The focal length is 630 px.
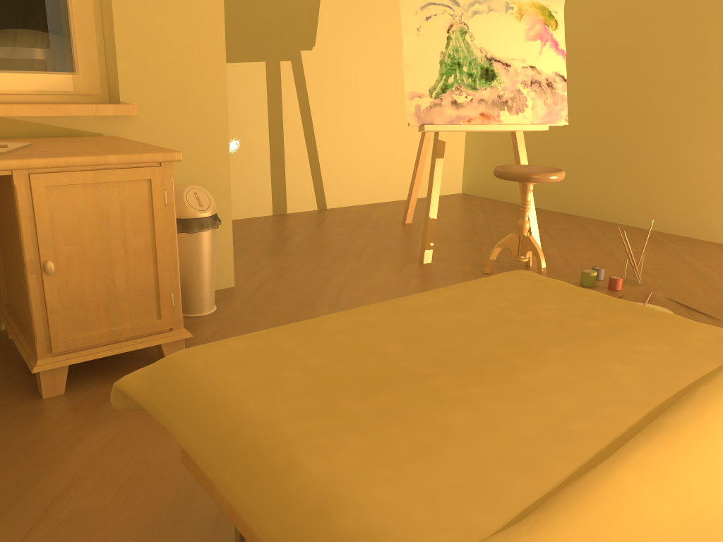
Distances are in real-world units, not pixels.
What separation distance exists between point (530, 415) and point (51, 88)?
7.38 feet

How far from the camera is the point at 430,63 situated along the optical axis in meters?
3.30

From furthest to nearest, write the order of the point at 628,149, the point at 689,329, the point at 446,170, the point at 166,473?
the point at 446,170 > the point at 628,149 > the point at 166,473 > the point at 689,329

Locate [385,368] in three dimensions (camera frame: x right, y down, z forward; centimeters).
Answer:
(5, 18, 116)

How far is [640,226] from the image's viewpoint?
4473mm

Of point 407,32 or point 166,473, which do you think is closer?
point 166,473

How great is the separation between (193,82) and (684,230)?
3.34m

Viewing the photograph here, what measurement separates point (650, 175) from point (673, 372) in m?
3.59

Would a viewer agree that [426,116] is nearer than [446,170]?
Yes

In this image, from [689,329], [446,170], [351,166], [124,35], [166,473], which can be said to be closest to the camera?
[689,329]

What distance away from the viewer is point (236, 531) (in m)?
1.27

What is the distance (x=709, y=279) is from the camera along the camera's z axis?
326cm

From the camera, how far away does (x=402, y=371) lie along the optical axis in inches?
45.2

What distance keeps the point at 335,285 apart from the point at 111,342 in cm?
125

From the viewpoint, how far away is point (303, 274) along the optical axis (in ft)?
10.5

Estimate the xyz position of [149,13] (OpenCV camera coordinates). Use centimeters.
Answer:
(-83, -101, 245)

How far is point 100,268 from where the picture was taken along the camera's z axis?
6.23ft

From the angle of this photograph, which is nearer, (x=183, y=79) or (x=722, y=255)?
(x=183, y=79)

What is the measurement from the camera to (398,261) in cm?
347

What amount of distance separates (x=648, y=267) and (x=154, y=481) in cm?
290

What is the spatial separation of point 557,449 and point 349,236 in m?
3.16

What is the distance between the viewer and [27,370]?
2.07 m

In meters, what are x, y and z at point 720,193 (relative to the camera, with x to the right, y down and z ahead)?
(2.30, -0.50, 4.01)
